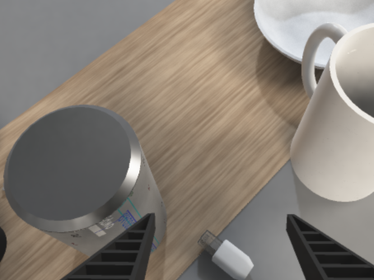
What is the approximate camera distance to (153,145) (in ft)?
1.00

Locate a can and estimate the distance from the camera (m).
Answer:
(82,178), 0.164 m

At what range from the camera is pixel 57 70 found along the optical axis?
350mm

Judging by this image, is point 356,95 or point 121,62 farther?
point 121,62

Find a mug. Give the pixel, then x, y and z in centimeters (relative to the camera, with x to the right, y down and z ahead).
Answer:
(337, 128), at (8.6, -0.7, 20.3)

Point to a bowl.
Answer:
[317, 5]

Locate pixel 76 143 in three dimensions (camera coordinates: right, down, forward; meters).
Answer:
(-0.053, 0.002, 0.172)

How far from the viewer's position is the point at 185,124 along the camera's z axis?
0.31m

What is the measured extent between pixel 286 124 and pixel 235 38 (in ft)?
0.35

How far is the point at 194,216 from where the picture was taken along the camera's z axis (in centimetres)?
27.6

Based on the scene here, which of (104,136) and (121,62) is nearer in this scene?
(104,136)

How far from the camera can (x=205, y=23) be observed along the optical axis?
366mm

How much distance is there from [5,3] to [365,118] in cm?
39.1

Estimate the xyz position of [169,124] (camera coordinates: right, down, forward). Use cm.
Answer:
(-1.6, -1.4, 31.5)

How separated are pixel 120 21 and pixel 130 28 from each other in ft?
0.05

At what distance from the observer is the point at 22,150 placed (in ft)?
0.56

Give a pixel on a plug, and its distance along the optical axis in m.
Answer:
[227, 255], 0.249 m

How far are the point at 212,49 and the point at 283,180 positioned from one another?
0.480ft

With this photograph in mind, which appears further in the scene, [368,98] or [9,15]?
[9,15]

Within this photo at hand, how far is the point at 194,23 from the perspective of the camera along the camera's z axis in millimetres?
367

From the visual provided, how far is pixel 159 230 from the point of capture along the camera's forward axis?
247 mm
